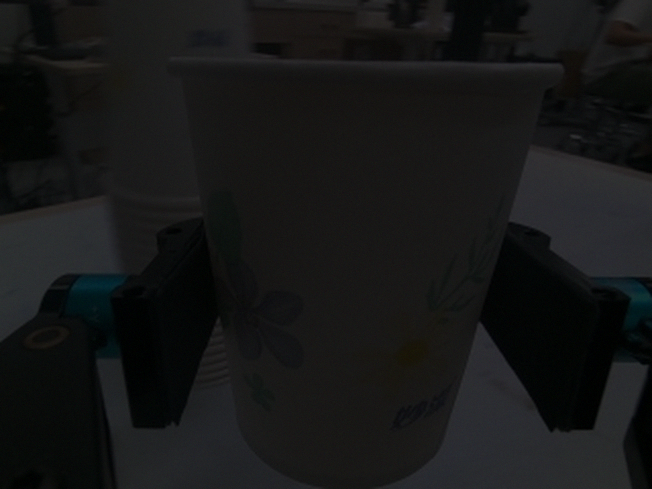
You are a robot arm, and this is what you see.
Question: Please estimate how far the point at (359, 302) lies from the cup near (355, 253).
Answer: 0.9 centimeters

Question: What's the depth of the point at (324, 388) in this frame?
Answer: 8.3 centimeters

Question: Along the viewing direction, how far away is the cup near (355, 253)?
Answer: 6.9 centimeters

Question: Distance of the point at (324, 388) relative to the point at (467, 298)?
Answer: 3.1 centimeters

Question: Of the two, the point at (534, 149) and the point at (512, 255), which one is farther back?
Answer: the point at (534, 149)

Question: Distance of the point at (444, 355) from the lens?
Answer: 8.5 centimeters

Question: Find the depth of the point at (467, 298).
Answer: 8.1 centimeters

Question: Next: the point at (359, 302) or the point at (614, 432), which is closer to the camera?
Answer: the point at (359, 302)

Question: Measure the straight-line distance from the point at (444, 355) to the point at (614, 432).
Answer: 18.2 centimeters

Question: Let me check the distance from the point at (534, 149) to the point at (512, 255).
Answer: 68.3 centimeters

